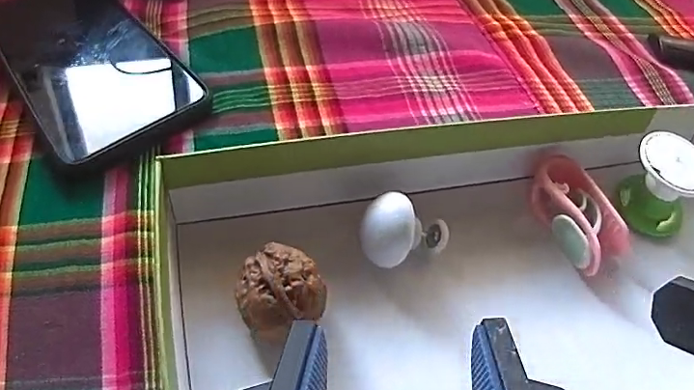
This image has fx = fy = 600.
Query: If the arm picks up objects in order from the right of the image to the left, which does it grab first, the pink clip or the brown walnut?
Result: The pink clip.
Query: Would it be wrong to deny that the black phone is to the left of the pink clip, from the camera's perspective?
Result: Yes.
Query: Would the claim 'the brown walnut sits to the left of the white knob from the camera's view' be accurate?
Result: Yes.
Query: In a Ken Burns effect going from the black phone to the white knob, does the view drift right or left?
Result: Right.
Query: Which side of the photo, bottom or top, should a crop start from so that the black phone disappears before the brown walnut?
Result: Top.
